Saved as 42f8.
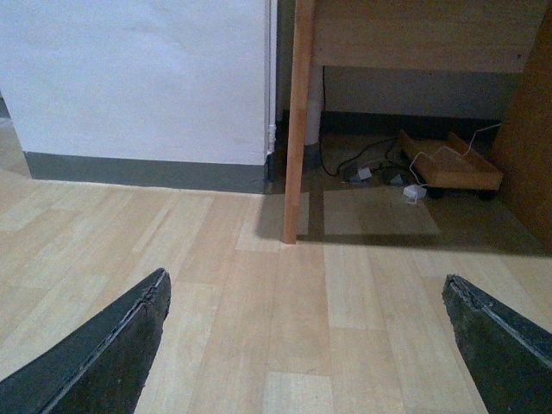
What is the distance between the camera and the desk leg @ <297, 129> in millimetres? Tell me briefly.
About 824 millimetres.

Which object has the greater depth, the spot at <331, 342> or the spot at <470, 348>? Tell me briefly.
The spot at <331, 342> is farther.

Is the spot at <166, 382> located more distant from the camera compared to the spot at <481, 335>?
Yes.

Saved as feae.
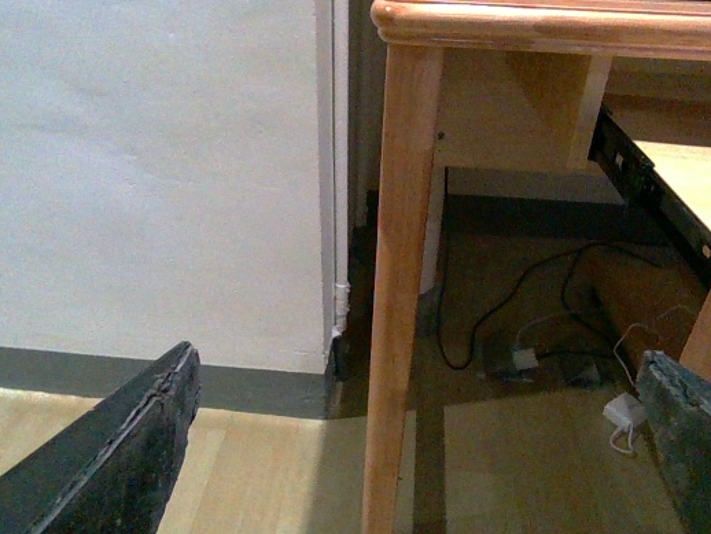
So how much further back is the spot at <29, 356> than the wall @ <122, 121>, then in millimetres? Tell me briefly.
258 millimetres more distance.

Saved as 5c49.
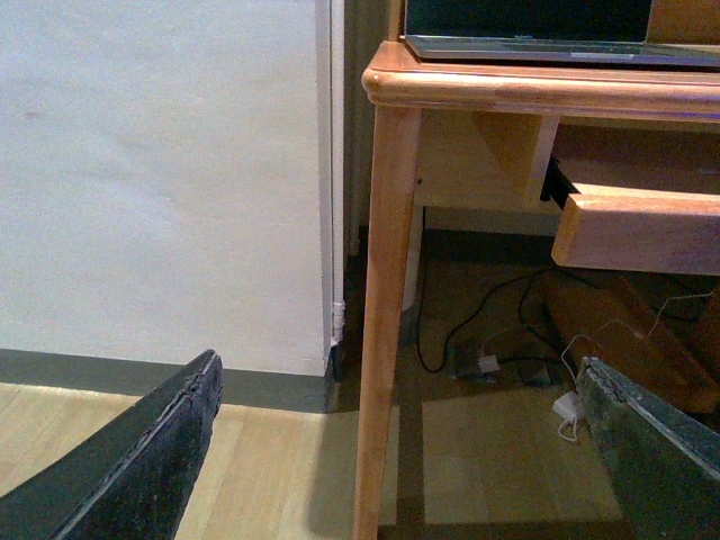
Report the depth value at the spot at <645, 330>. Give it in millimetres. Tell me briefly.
1166 millimetres from the camera.

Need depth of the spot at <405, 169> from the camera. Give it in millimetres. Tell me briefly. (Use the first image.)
Depth: 1417 millimetres.

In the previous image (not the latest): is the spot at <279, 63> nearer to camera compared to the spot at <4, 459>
Yes.

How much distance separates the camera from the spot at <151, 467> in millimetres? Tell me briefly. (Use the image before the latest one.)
Roughly 84 millimetres.

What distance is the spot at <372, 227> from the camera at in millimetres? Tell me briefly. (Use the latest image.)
The spot at <372, 227> sits about 422 millimetres away.

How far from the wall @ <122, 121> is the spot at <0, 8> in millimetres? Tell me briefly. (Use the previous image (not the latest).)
My estimate is 179 millimetres.

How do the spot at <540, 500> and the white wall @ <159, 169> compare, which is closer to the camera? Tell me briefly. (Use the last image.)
I'd say the white wall @ <159, 169>.

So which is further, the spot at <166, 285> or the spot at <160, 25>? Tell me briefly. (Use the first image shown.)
My answer is the spot at <160, 25>.

